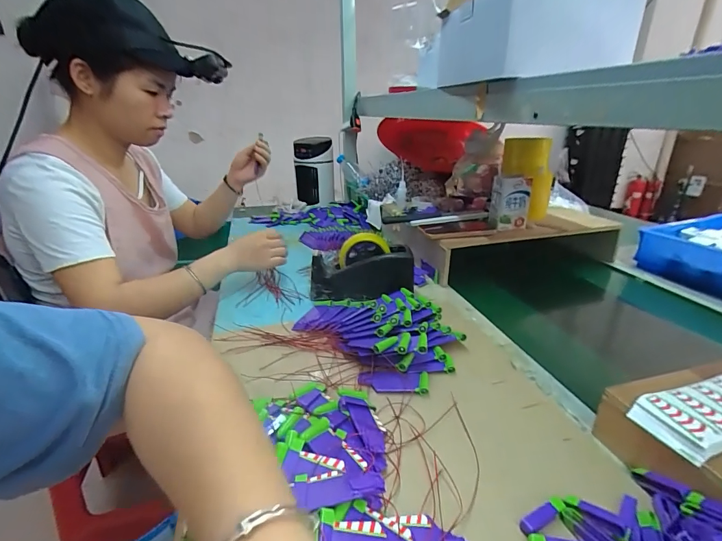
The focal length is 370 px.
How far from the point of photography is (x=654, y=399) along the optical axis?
340 millimetres

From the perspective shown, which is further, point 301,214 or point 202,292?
point 301,214

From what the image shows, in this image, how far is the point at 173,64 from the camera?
63.9 cm

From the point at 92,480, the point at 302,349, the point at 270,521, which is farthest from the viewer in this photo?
the point at 92,480

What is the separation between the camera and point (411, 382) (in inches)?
18.21

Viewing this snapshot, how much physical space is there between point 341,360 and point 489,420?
7.93 inches

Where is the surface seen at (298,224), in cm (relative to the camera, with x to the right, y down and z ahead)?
(-18.0, -13.3, 107.1)

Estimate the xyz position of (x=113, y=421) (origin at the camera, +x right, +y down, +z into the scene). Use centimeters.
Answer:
(-16.1, 9.9, 24.1)

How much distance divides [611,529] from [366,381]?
26.9 cm

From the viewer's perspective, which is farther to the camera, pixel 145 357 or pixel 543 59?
pixel 543 59

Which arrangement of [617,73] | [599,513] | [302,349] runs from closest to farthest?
[599,513] → [617,73] → [302,349]

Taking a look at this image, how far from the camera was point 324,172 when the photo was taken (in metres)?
1.18

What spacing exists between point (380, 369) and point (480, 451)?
0.510 feet

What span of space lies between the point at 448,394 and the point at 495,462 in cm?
9.9

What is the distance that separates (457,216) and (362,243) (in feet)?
0.87

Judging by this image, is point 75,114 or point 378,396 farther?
point 75,114

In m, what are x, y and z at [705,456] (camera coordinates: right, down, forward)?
(0.275, 0.148, 0.294)

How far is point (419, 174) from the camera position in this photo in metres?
1.07

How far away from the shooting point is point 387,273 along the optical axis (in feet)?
2.15

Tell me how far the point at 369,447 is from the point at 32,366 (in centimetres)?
27.7

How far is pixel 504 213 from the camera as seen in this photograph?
0.76m

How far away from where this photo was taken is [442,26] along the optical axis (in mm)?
676

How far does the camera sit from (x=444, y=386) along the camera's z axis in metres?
0.46
